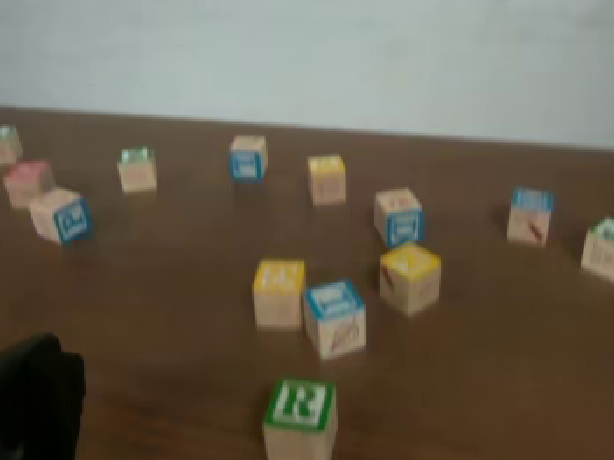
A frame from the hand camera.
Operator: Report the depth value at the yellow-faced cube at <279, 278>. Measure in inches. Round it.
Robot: approximately 14 in
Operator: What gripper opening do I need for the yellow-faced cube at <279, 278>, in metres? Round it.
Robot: approximately 0.03 m
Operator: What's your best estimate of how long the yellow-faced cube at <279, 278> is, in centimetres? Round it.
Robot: approximately 4 cm
